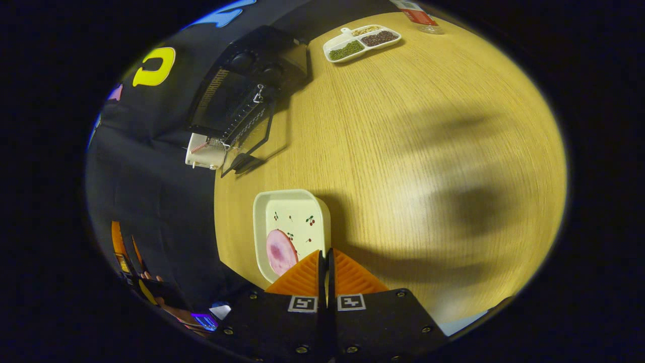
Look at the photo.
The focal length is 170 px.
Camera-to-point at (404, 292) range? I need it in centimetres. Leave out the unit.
6.1
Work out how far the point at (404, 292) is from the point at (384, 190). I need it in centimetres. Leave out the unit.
10.7
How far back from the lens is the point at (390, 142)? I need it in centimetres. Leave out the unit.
14.7
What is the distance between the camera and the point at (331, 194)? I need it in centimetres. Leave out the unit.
18.8
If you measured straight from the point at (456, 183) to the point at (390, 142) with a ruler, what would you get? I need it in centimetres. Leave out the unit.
7.9
